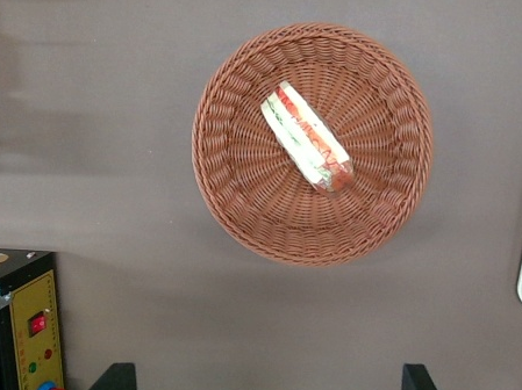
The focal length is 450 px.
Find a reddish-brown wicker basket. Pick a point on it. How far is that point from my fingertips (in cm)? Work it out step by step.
Where the fingertips would meet: pixel (273, 370), depth ≈ 16.3 cm
Reddish-brown wicker basket: pixel (362, 89), depth ≈ 57.3 cm
Forward = object depth − fingertip depth = 57.3 − 16.3 = 41.0 cm
Right of the fingertips ≈ 8.3 cm
Down from the fingertips ≈ -22.7 cm
Straight-line distance = √(forward² + right² + down²) = √(41.0² + 8.3² + (-22.7)²) = 47.6 cm
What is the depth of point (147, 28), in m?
0.577
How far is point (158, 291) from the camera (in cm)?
65.8
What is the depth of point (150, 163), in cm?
61.6
